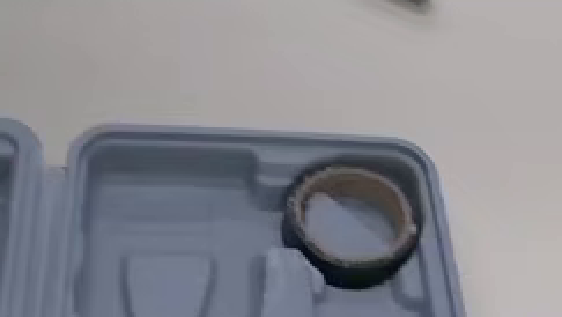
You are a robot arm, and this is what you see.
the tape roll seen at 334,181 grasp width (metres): 0.043
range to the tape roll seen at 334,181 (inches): 11.4
